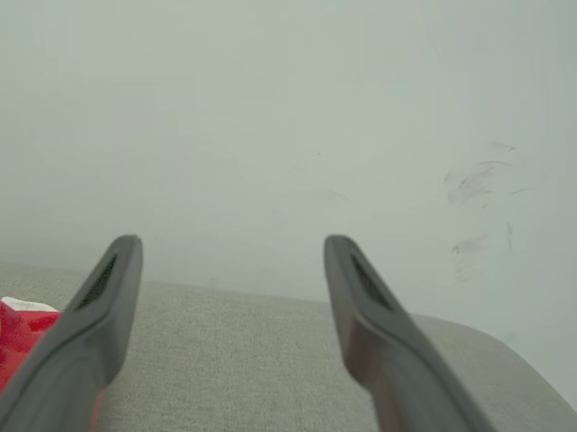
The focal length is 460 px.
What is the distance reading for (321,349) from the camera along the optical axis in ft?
1.302

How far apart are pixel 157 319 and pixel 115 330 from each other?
31.9 centimetres

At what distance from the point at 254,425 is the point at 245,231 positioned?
1.202ft

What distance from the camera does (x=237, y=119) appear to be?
58.2cm

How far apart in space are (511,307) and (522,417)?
0.375 meters

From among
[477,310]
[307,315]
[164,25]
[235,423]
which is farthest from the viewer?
[477,310]

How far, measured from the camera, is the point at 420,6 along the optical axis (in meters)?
0.560

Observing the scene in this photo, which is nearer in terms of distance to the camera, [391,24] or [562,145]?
[391,24]

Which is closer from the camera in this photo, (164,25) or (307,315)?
(307,315)

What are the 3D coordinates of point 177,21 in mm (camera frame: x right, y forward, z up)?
(-134, 534, 235)

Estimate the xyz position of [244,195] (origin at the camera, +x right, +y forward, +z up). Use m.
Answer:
(-0.062, 0.619, 0.028)

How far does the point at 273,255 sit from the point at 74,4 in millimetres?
415

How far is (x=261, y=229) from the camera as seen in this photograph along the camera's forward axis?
64.0cm

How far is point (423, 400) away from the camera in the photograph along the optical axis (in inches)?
2.70

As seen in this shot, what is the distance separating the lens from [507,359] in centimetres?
47.0

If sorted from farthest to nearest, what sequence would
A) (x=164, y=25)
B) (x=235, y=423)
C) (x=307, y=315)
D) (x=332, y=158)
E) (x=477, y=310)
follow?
(x=477, y=310) > (x=332, y=158) > (x=164, y=25) > (x=307, y=315) > (x=235, y=423)

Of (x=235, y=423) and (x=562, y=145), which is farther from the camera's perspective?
(x=562, y=145)

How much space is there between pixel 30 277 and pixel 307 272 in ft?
1.254

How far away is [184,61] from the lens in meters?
0.551

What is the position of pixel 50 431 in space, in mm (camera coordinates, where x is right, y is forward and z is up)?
(-35, 61, -32)

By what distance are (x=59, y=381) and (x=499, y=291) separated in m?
0.738

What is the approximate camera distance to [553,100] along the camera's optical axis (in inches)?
24.28

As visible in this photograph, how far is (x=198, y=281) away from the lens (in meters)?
0.656
